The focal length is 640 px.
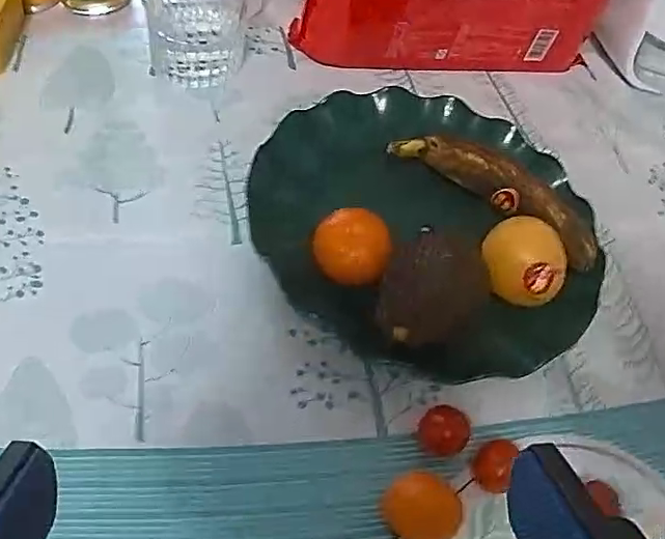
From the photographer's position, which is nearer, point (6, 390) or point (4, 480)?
point (4, 480)

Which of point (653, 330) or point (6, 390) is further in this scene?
point (653, 330)

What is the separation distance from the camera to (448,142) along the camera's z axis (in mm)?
438

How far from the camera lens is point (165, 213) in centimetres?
40.5

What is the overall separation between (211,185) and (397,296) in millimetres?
163

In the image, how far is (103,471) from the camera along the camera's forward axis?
298 mm

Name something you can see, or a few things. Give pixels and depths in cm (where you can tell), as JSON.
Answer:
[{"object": "dark green plate", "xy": [331, 139], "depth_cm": 45.3}, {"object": "brown banana", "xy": [507, 193], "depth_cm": 42.3}, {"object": "yellow apple", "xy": [525, 260], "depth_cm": 36.7}, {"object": "glass", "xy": [196, 20]}, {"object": "avocado", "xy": [430, 289], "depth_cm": 33.2}, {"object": "small orange fruit", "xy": [421, 509], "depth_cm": 28.4}]

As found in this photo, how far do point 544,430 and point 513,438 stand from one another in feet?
0.072

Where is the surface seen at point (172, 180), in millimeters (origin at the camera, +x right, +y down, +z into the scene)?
(-108, -61, 422)

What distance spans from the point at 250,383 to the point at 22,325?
0.452 feet

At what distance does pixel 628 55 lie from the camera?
22.61 inches

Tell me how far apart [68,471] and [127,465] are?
0.031 meters

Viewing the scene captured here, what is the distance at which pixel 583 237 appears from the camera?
15.69 inches

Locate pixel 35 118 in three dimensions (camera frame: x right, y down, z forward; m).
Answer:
(-0.225, -0.117, 0.440)

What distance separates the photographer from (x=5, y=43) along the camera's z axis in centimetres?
46.6

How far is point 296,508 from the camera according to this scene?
0.306 meters

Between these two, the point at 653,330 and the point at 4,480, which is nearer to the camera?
the point at 4,480

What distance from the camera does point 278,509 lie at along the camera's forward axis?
0.304 metres
